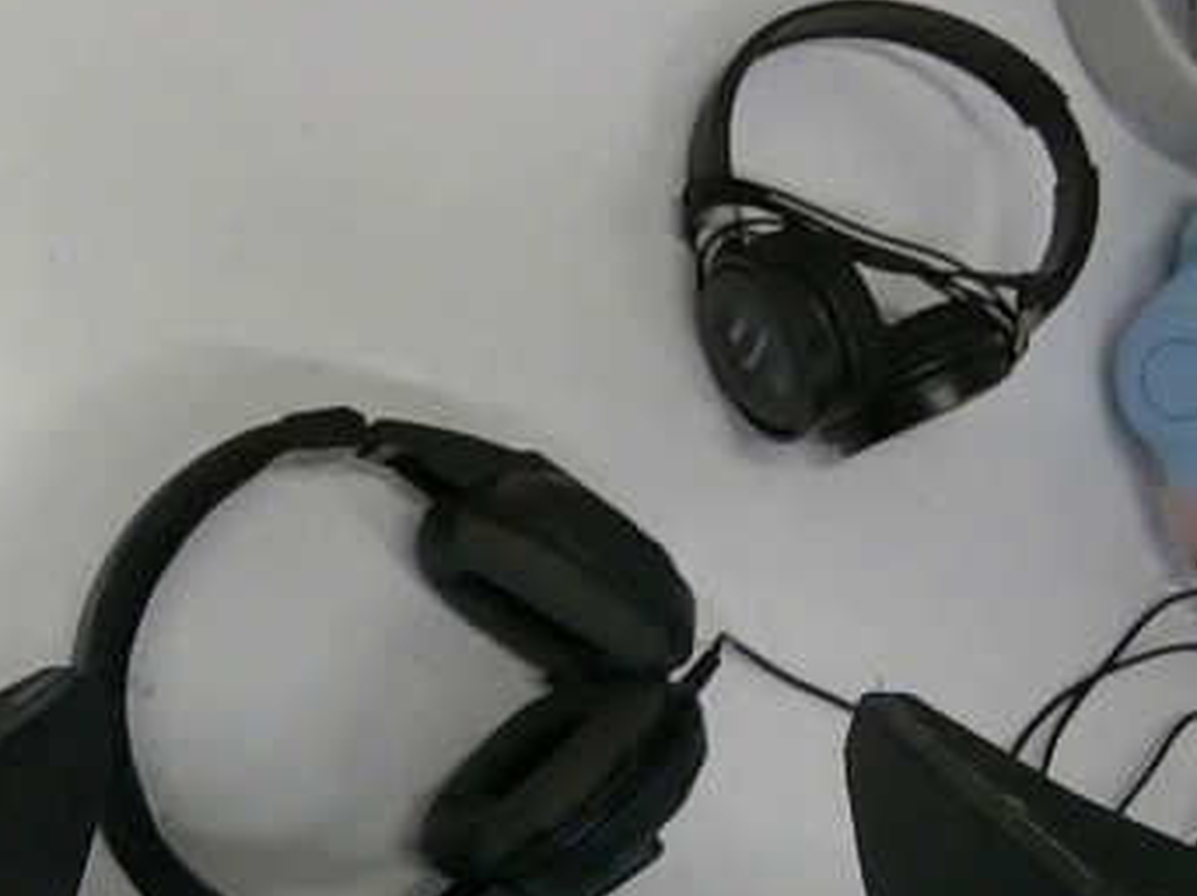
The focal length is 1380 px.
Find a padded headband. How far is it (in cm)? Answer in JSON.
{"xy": [925, 33], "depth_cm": 50.9}
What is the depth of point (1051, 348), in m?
0.573
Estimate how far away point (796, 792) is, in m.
0.513
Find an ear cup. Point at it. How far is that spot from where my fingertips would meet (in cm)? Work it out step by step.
Where the fingertips would meet: pixel (469, 709), depth ≈ 14.9 cm
Ear cup: pixel (589, 768), depth ≈ 39.3 cm
Ahead = object depth - fingertip depth = 39.3 - 14.9 = 24.4 cm
Right of the fingertips ≈ 2.4 cm
Down from the fingertips ≈ 4.4 cm
Distance = √(ahead² + right² + down²) = √(24.4² + 2.4² + 4.4²) = 24.9 cm
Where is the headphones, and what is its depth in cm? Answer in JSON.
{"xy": [799, 348], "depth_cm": 43.3}
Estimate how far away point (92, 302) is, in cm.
39.7
